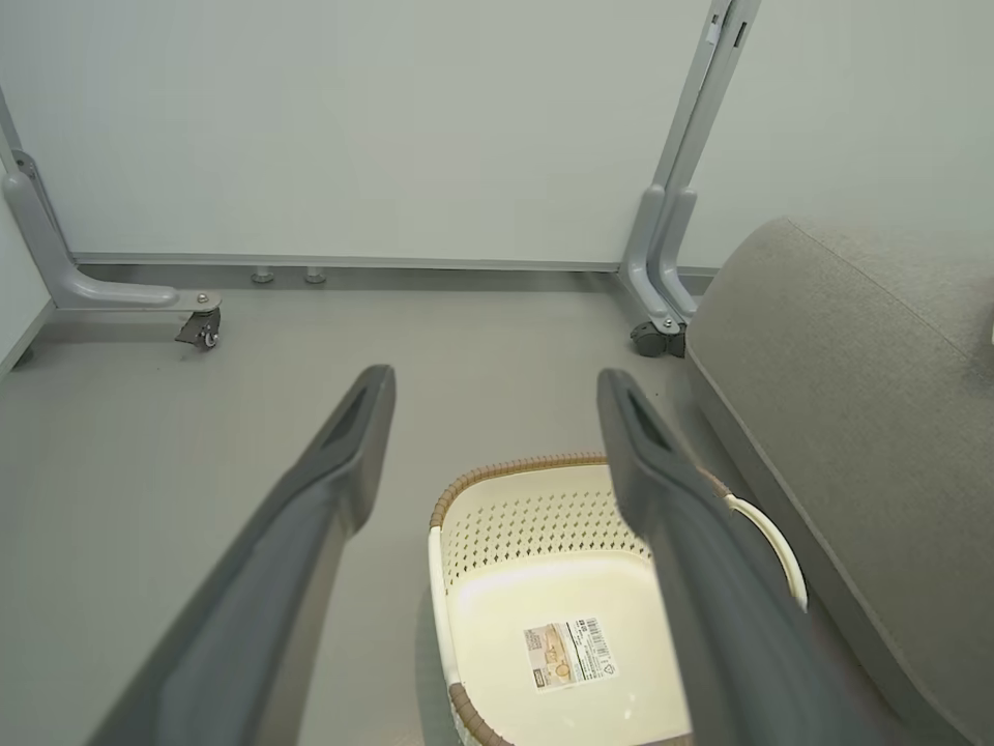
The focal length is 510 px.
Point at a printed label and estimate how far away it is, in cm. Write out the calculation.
Position in the image: (569, 656)
Opposite edges: (530, 660), (607, 645)
Size in the image = sqrt((607 - 530)^2 + (660 - 645)^2) = 78 px
Real size: about 8.0 cm
Distance = focal length * real size / size in the image = 510 * 8.0 / 78 = 52.3 cm
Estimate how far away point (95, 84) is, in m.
0.629
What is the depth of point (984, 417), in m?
0.376
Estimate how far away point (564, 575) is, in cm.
55.2
